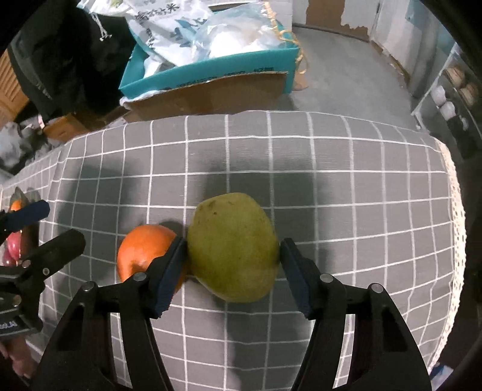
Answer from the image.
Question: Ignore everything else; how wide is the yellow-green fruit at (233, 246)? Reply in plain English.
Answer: Just about 5.5 cm.

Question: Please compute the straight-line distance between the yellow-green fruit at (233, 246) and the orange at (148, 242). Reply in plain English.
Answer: Close to 5.9 cm.

